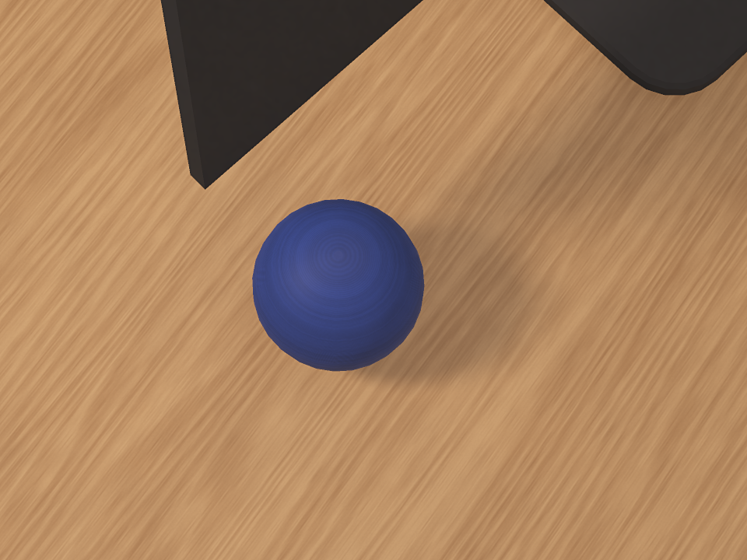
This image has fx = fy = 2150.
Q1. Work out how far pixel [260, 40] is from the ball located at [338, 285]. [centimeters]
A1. 11.9

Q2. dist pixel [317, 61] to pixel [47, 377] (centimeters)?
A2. 17.9

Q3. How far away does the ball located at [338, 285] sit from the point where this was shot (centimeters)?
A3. 80.1

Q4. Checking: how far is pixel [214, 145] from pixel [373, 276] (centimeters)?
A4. 8.5

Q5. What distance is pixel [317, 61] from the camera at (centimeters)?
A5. 77.5

